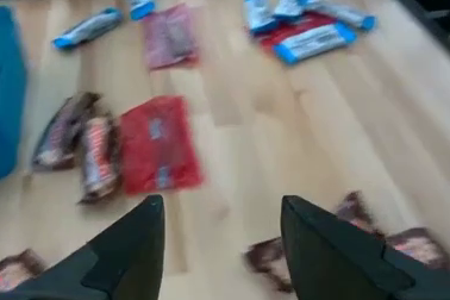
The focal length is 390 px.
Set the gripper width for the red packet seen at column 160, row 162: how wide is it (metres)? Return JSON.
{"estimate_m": 0.061}
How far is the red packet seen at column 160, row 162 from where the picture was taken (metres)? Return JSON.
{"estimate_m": 0.329}
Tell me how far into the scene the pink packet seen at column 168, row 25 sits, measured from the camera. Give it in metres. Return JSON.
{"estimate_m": 0.469}
